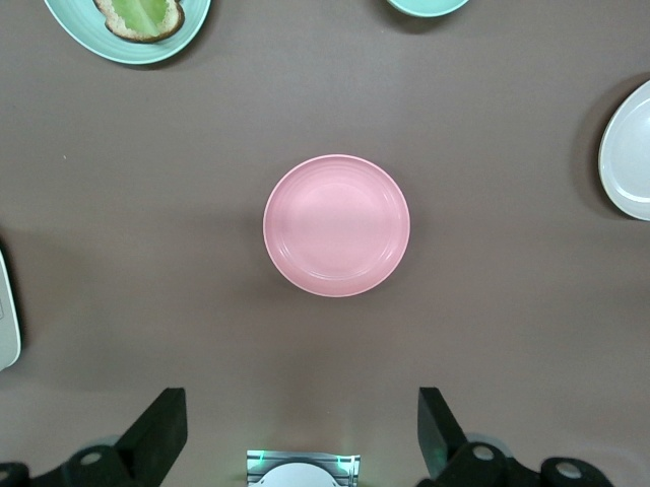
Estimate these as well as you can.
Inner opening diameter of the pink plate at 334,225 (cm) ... 18.6
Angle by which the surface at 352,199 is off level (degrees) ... 1
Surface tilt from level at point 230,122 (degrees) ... 0
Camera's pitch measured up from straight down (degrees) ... 16
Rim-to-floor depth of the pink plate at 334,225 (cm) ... 2.0
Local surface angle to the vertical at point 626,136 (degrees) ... 86
